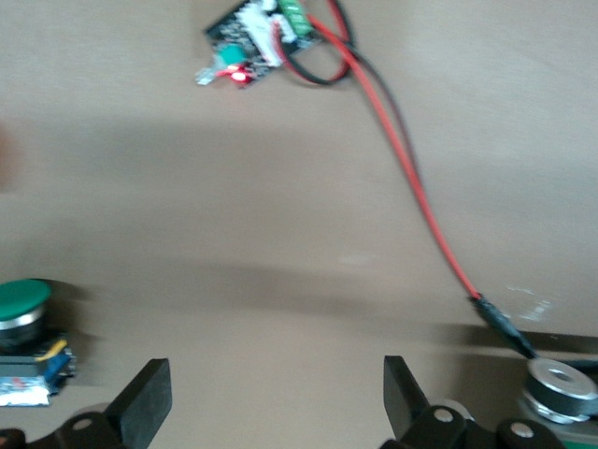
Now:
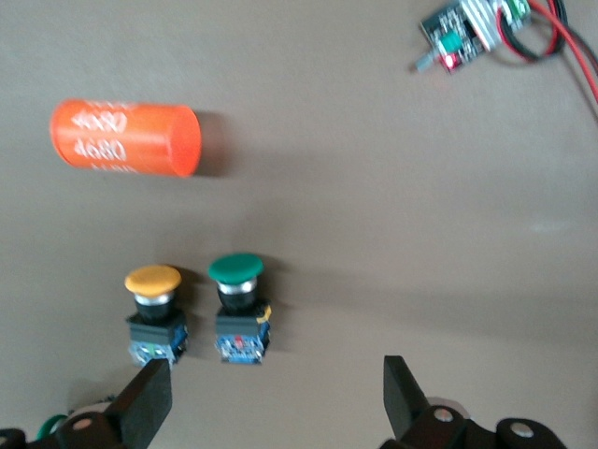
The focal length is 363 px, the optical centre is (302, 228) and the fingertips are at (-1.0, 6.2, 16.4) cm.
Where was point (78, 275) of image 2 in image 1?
out of view
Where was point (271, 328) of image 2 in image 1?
[73, 362]
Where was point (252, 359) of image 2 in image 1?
[37, 402]
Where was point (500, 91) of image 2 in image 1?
[296, 112]
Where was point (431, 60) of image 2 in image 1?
[217, 72]
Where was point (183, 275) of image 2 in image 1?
out of view
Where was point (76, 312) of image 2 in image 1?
out of view
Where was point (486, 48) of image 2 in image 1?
[273, 65]
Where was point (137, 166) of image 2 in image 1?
out of view
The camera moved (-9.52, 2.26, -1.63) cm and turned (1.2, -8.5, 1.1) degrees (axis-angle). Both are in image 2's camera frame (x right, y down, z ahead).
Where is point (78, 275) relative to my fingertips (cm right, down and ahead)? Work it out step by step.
In image 1: out of view, so can't triangulate
Estimated depth ≈ 30.5 cm
Right of the camera = (x − centre x) × depth ÷ focal length = (78 − 302) × 30.5 ÷ 363 = -18.8 cm
Down from the camera = (y − centre y) × depth ÷ focal length = (275 − 228) × 30.5 ÷ 363 = 3.9 cm
From the fingertips = (right, down, depth) − fingertips = (-18.8, 3.9, 30.5) − (-1.0, 6.2, 16.4) = (-17.8, -2.3, 14.1) cm
Is that point where the fingertips would close? no
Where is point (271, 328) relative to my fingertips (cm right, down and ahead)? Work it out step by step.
In image 1: (73, 362)
Lens distortion: small
Corrected for the turn = (73, 362) rotated by (-1.2, 8.5, -1.1) degrees = (143, 364)
Shift in x = 143 − 271 = -128 px
Pixels from centre = 143 − 302 = -159 px
Depth = (focal length × move right − pixels from centre × move ahead) ÷ shift = (363 × (-9.52) − (-159) × (-1.63)) ÷ (-128) = (-3455.76 − 259.17) ÷ (-128) = -3714.93 ÷ (-128) = 29.0 cm
Right of the camera = (x − centre x) × depth ÷ focal length = (271 − 302) × 29.0 ÷ 363 = -2.5 cm
Down from the camera = (y − centre y) × depth ÷ focal length = (328 − 228) × 29.0 ÷ 363 = 8.0 cm
From the fingertips = (right, down, depth) − fingertips = (-2.5, 8.0, 29.0) − (-1.0, 6.2, 16.4) = (-1.5, 1.8, 12.6) cm
Is that point where the fingertips would close? no
